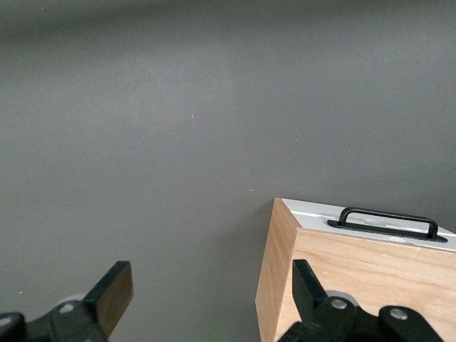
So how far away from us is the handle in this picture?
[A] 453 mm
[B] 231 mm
[A]
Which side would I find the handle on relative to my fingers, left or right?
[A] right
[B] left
[A]
